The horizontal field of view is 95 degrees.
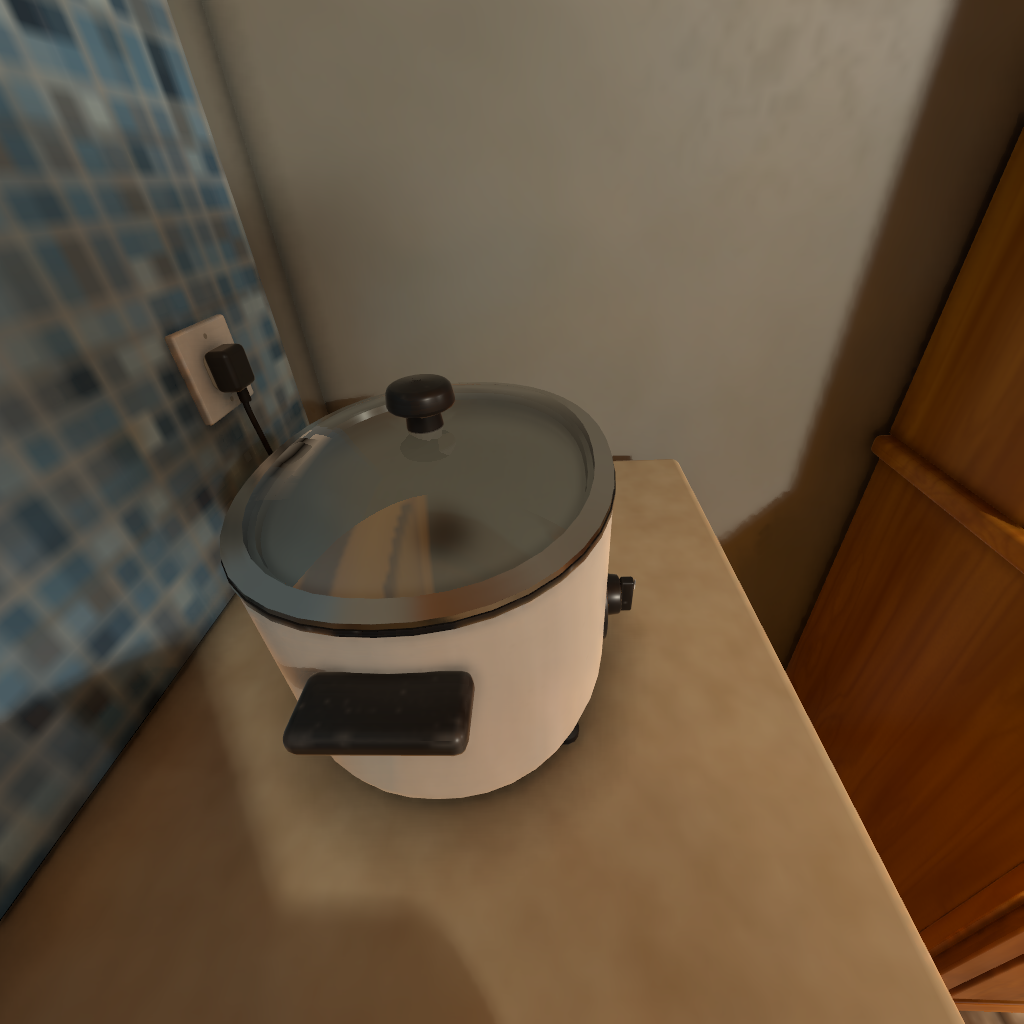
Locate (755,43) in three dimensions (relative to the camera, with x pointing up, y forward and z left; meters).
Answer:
(0.479, 0.480, -0.249)

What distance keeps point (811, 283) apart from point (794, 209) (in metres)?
0.094

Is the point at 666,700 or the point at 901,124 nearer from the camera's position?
the point at 666,700

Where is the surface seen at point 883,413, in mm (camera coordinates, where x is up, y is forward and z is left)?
(147, 702, -555)

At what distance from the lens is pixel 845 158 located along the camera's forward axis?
53.1 centimetres

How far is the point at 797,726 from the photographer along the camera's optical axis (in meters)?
0.338

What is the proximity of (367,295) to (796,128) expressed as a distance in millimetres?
537

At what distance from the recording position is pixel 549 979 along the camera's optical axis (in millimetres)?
240

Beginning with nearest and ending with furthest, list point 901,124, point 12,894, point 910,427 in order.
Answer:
point 12,894
point 901,124
point 910,427

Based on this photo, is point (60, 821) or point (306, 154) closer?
point (60, 821)

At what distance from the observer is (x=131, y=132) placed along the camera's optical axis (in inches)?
14.96

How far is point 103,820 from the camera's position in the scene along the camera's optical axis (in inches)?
12.41

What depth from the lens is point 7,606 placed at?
0.283m

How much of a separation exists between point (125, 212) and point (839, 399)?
2.803 feet

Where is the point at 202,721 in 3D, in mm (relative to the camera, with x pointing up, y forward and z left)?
(-166, 371, 244)

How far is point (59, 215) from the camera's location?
32.0cm

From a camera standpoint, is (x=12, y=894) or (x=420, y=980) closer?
(x=420, y=980)

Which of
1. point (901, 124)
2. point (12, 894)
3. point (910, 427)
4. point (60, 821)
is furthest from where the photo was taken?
point (910, 427)

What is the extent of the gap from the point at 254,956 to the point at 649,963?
21.1 centimetres

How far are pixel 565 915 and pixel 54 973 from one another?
27.8 cm

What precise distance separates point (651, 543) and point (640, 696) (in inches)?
7.54

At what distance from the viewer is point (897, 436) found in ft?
2.247

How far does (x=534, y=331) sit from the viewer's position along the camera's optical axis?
0.652 metres
